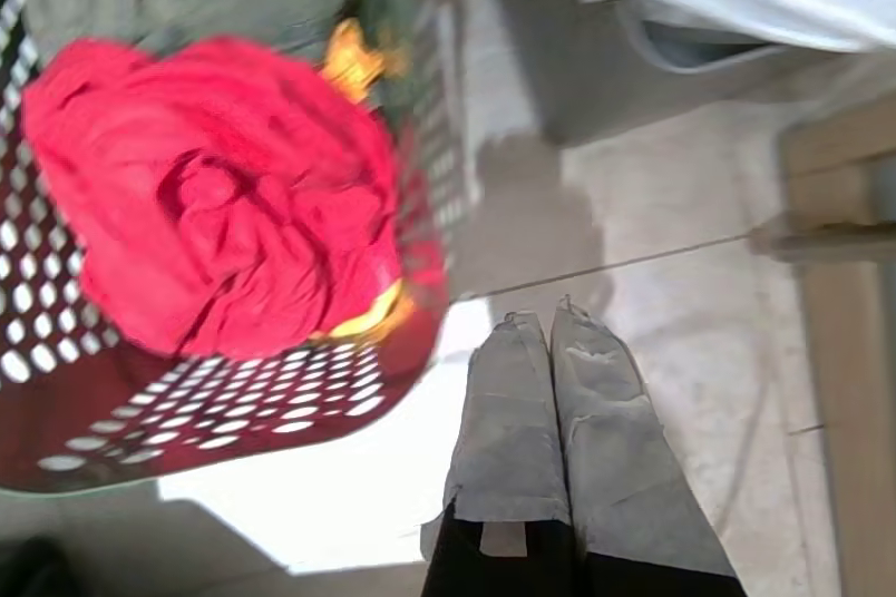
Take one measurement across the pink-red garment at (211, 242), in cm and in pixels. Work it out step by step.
Physical size ~ 21.8 cm
Opposite edges: (210, 40), (213, 353)
Apparent size = sqrt((213 - 210)**2 + (353 - 40)**2) = 313 px
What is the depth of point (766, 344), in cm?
71.9
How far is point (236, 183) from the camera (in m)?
0.459
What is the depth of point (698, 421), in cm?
71.8
